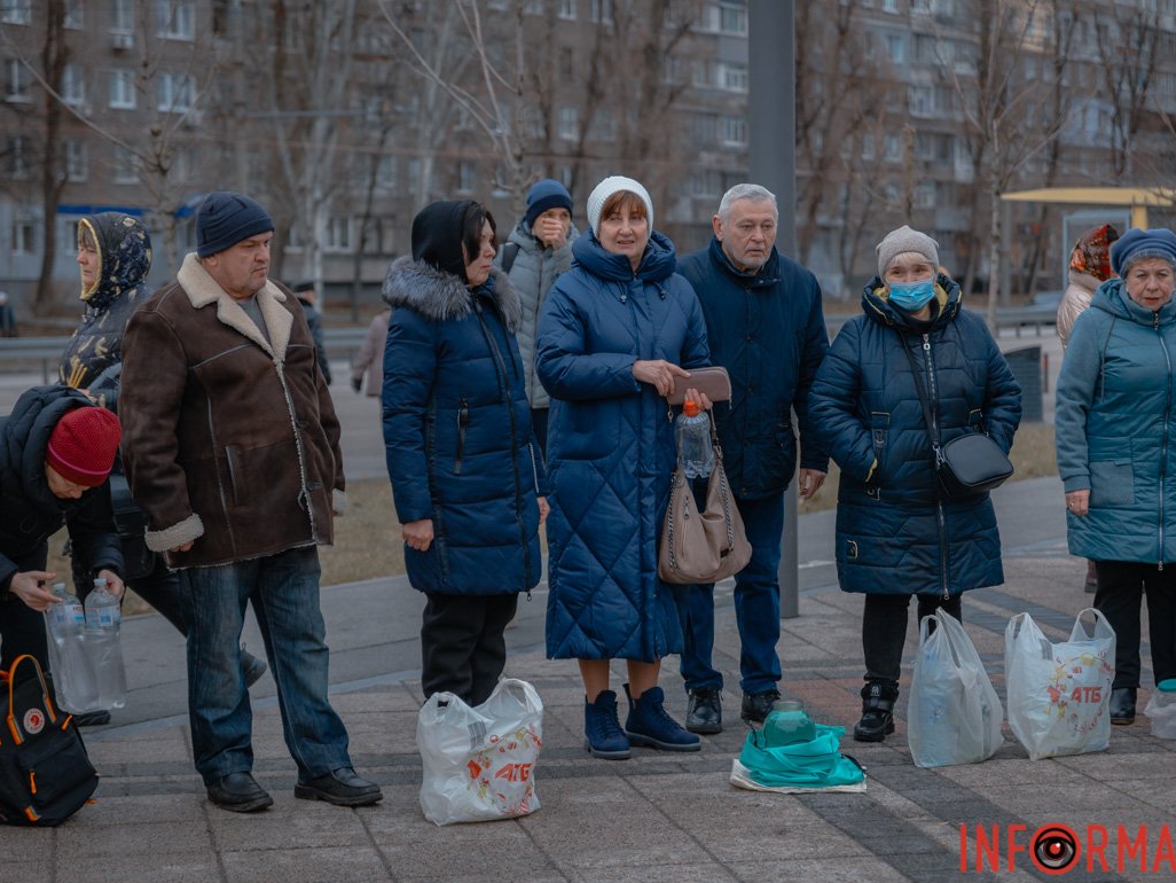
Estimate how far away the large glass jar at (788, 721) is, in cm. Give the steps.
Edges: (761, 729), (815, 729)
Real size ≈ 17.4 cm
Size in the image = 815 - 761 = 54 px
Focal length ≈ 1880 px
Distance = focal length × real size / size in the image = 1880 × 17.4 / 54 = 605.8 cm
